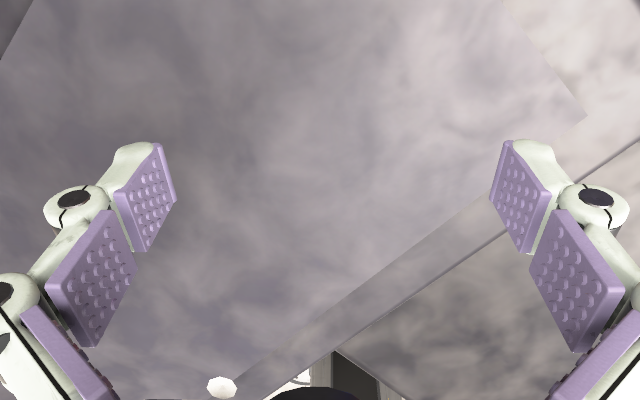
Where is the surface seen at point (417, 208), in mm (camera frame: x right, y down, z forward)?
(59, 5, 255)

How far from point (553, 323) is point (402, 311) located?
118mm

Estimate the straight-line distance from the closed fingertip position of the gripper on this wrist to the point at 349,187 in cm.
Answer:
11.1

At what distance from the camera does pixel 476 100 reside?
222 mm

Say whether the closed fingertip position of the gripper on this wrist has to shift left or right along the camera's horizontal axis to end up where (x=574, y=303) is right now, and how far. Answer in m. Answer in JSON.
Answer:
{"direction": "right", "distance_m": 0.053}

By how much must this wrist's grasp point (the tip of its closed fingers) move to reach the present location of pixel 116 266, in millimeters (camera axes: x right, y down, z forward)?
(-56, 27, -31)

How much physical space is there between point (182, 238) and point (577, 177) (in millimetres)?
242

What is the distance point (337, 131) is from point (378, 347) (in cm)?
19.9

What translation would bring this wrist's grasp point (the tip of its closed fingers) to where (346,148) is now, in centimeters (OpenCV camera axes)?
(1.1, -1.9, 9.8)

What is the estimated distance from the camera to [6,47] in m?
0.22

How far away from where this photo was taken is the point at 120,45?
0.21 m

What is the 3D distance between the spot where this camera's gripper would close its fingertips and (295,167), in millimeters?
106

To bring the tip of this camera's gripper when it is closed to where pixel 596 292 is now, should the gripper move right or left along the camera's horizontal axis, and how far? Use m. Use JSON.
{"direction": "right", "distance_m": 0.053}

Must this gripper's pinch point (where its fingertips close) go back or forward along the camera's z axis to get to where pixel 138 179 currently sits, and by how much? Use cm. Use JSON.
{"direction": "back", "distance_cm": 2.0}

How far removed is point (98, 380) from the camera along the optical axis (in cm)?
7.0

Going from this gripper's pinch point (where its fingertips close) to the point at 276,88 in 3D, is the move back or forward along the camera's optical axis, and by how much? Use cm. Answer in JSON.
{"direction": "forward", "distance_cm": 8.2}

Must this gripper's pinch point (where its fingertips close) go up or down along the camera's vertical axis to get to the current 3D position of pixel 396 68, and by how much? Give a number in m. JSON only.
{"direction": "up", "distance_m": 0.057}

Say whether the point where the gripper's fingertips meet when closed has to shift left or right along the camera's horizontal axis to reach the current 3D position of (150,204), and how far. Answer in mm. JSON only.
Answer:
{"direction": "left", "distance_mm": 54}

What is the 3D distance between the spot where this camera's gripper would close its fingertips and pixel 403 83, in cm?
10.1

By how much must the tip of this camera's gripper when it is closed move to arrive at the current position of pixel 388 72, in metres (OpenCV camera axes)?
(0.031, -0.055, 0.076)
